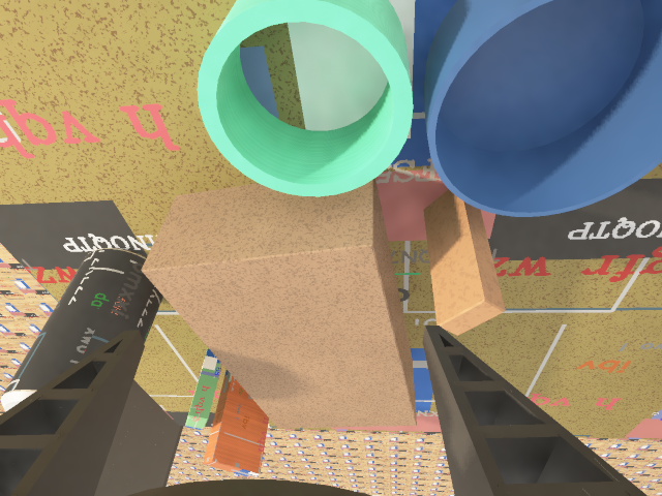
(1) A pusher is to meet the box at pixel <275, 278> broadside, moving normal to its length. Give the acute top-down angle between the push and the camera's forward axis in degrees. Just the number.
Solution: 77
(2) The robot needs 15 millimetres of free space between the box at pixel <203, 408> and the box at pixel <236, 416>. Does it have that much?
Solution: no
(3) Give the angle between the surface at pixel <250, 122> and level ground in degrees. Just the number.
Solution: 90
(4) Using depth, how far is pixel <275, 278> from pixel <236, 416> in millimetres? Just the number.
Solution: 233
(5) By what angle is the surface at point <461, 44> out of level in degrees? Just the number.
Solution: 90
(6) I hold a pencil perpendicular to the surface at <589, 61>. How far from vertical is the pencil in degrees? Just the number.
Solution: 0
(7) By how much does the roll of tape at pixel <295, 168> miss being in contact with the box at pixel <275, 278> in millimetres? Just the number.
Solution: 20
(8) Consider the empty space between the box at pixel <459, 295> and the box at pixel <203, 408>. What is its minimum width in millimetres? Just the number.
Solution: 255
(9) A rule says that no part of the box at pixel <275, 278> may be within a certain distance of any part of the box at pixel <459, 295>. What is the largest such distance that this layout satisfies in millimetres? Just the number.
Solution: 27
